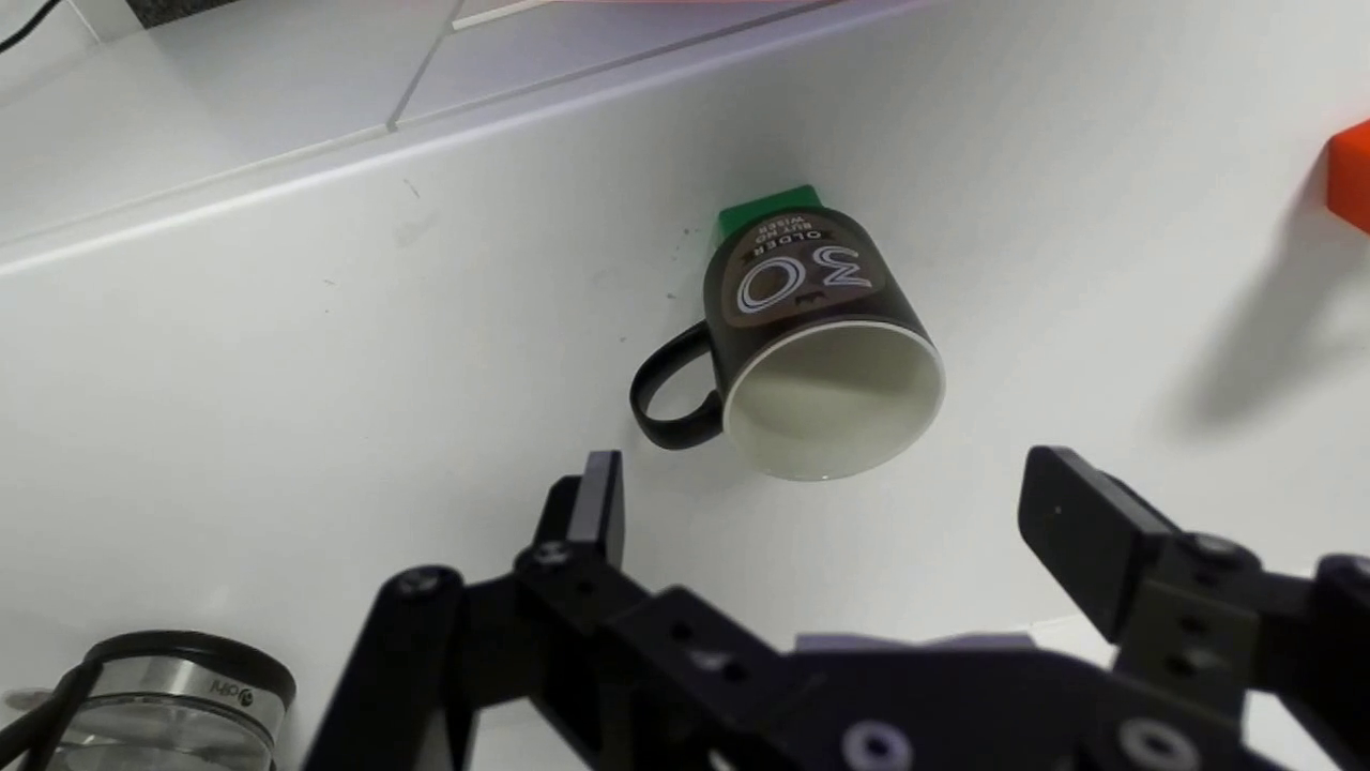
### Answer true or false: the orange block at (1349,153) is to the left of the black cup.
False.

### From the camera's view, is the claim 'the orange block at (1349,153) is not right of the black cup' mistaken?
Yes.

